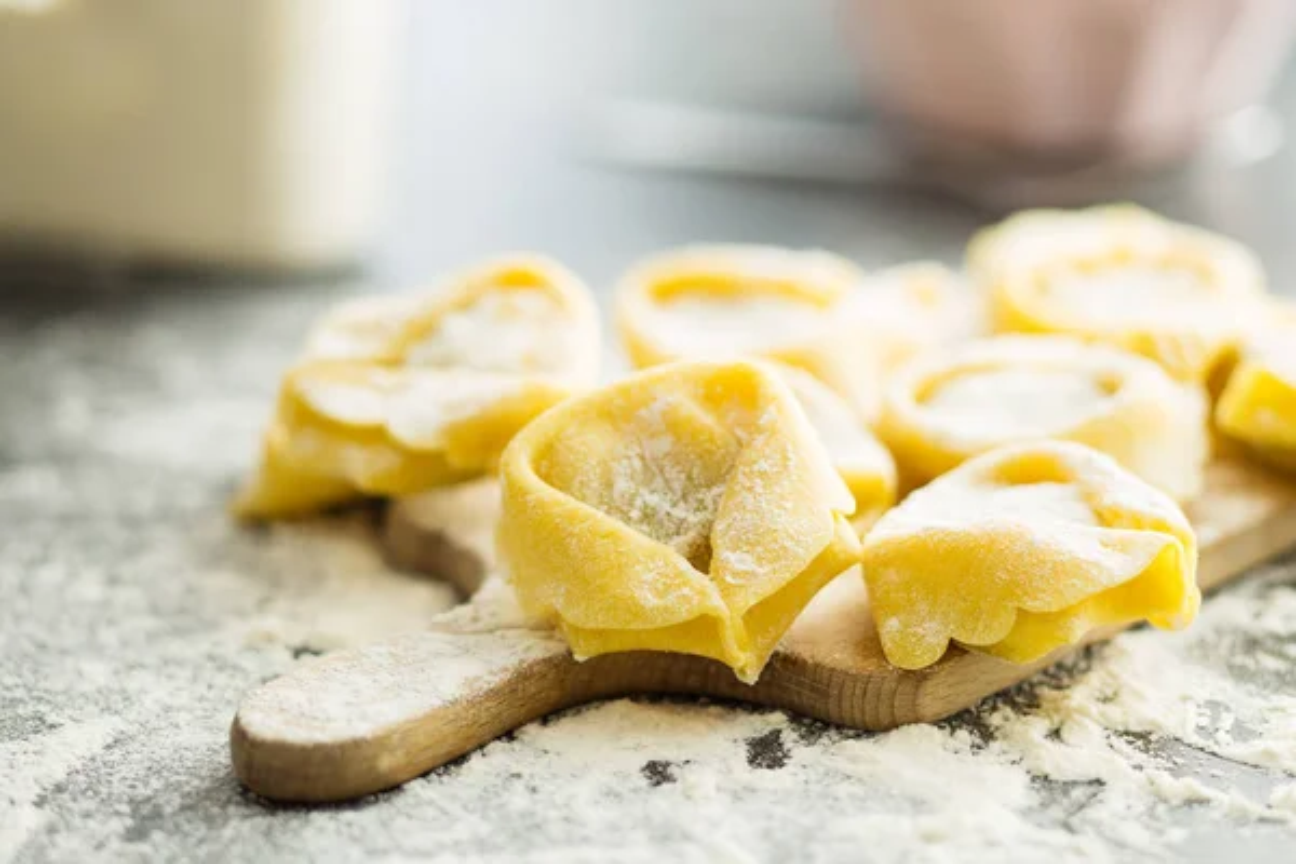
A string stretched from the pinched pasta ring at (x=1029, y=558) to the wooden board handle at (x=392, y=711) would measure 7.6 centimetres.
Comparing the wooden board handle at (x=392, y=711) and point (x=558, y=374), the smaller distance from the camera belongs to the wooden board handle at (x=392, y=711).
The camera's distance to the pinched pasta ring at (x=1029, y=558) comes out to 30.5 centimetres.
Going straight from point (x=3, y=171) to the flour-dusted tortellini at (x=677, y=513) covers 20.5 centimetres.
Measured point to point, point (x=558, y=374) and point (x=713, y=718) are 5.8 centimetres apart.
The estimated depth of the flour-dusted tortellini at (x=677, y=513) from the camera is 31.7 centimetres.
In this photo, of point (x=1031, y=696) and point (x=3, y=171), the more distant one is point (x=3, y=171).
